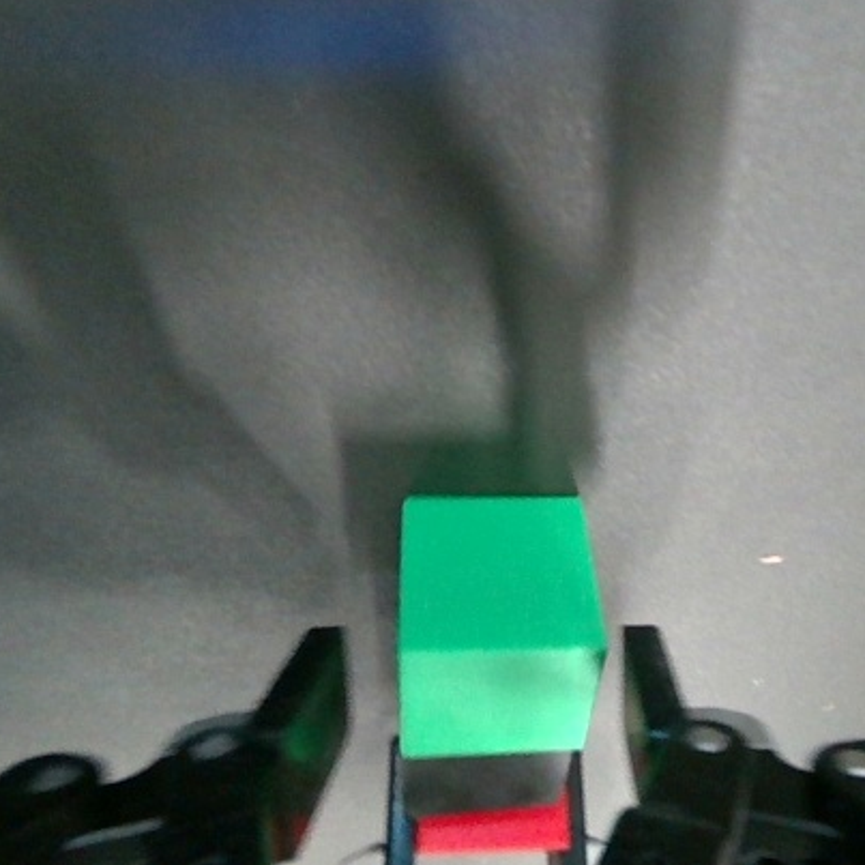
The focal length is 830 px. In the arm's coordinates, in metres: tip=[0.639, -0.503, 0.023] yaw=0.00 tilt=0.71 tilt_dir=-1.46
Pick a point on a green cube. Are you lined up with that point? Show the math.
Green cube: at (499, 606)
Spot straight below the gripper: (484, 705)
Error right in the image ≈ 0.005 m
Error up in the image ≈ 0.037 m
Image right, in the arm's axes = (cos(yaw), sin(yaw)) = (cos(0.00), sin(0.00)) = (1.000, 0.000)
Image up, in the arm's axes = (-sin(yaw), cos(yaw)) = (0.000, 1.000)
Move = error right × image right + error up × image up = 0.005 × (1.000, 0.000) + 0.037 × (0.000, 1.000) = (0.005, 0.037) m
Goal = tip + move = (0.639, -0.503) + (0.005, 0.037) = (0.644, -0.466) m
Distance to move = √(0.005² + 0.037²) = 0.037 m
Lined up (within 0.02 m)? 0.037 ≥ 0.02, so no
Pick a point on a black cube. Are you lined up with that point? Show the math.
Black cube: at (488, 786)
Spot straight below the gripper: (484, 705)
Error right in the image ≈ -0.001 m
Error up in the image ≈ -0.012 m
Image right, in the arm's axes = (cos(yaw), sin(yaw)) = (cos(0.00), sin(0.00)) = (1.000, 0.000)
Image up, in the arm's axes = (-sin(yaw), cos(yaw)) = (0.000, 1.000)
Move = error right × image right + error up × image up = -0.001 × (1.000, 0.000) + (-0.012) × (0.000, 1.000) = (-0.001, -0.012) m
Goal = tip + move = (0.639, -0.503) + (-0.001, -0.012) = (0.638, -0.515) m
Distance to move = √((-0.001)² + (-0.012)²) = 0.012 m
Lined up (within 0.02 m)? 0.012 < 0.02, so yes
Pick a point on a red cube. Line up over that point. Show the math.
Red cube: at (488, 836)
Spot straight below the gripper: (484, 705)
Error right in the image ≈ -0.002 m
Error up in the image ≈ -0.027 m
Image right, in the arm's axes = (cos(yaw), sin(yaw)) = (cos(0.00), sin(0.00)) = (1.000, 0.000)
Image up, in the arm's axes = (-sin(yaw), cos(yaw)) = (0.000, 1.000)
Move = error right × image right + error up × image up = -0.002 × (1.000, 0.000) + (-0.027) × (0.000, 1.000) = (-0.002, -0.027) m
Goal = tip + move = (0.639, -0.503) + (-0.002, -0.027) = (0.637, -0.530) m
Distance to move = √((-0.002)² + (-0.027)²) = 0.027 m
Lined up before the move (within 0.02 m)? 0.027 ≥ 0.02, so no
